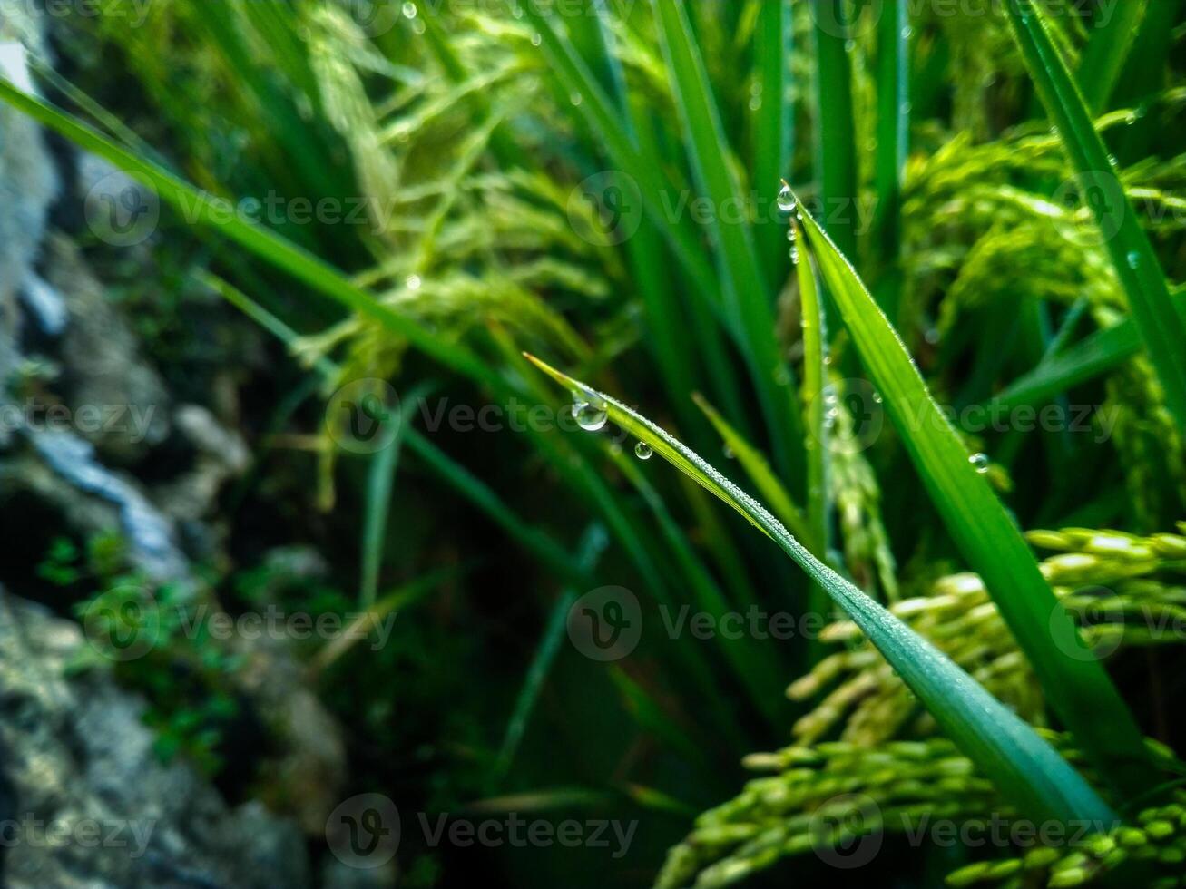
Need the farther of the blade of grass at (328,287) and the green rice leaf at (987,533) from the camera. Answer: That would be the blade of grass.
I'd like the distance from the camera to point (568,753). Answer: Depth: 407 mm.
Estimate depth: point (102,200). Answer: Close to 409 mm.
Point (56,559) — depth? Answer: Somewhere near 327 mm.
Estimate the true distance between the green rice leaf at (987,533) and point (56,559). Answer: About 273 mm apart.
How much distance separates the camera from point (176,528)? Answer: Roughly 372 mm.
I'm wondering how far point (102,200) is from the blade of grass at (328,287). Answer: I'd say 175 mm.
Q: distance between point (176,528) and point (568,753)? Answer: My estimate is 168 mm.
